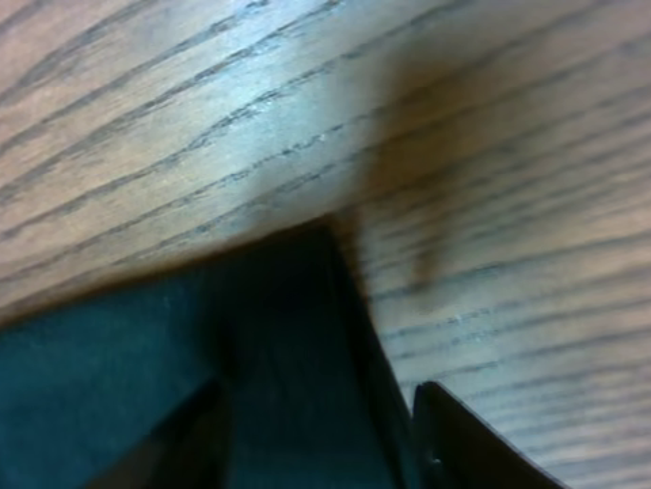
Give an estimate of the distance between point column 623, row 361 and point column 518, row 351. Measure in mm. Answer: 26mm.
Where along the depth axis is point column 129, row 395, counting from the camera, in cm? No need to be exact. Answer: 12cm.
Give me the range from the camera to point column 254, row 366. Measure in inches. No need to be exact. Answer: 5in.
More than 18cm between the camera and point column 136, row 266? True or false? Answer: False.
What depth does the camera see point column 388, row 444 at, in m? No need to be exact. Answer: 0.12m.
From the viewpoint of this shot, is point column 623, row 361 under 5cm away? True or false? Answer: False.
